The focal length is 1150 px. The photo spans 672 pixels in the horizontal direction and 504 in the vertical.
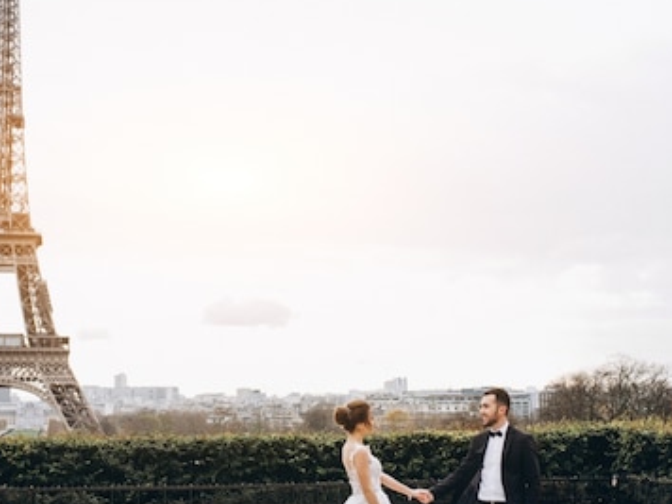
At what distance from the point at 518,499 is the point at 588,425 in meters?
7.30

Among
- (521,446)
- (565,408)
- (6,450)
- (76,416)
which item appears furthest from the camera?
(565,408)

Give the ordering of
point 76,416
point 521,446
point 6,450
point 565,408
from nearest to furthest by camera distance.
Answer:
point 521,446 → point 6,450 → point 76,416 → point 565,408

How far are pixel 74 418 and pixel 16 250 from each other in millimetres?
8674

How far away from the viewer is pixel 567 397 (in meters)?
63.4

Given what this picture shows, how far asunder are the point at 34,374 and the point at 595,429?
37.9 metres

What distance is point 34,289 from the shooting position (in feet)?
168

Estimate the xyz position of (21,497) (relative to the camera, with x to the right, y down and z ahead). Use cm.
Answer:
(-361, 282, 1299)

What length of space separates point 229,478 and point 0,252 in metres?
41.0

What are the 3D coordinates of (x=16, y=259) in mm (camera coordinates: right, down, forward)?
(-14606, 342, 52012)

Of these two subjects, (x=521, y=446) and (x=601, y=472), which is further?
(x=601, y=472)

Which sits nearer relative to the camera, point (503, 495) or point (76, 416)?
point (503, 495)

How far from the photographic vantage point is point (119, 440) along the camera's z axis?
545 inches

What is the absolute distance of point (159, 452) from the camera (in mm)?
13737

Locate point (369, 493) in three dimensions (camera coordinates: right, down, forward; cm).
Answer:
(25, 183, 866)

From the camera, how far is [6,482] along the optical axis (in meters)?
13.3

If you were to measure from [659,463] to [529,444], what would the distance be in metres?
6.16

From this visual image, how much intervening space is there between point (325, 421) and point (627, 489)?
62.8 meters

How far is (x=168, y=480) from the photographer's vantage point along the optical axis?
13.8 metres

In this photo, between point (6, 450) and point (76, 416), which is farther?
point (76, 416)

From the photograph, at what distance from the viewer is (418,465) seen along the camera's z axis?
569 inches

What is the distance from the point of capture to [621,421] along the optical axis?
15982 mm

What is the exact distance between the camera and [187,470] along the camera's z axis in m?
13.8
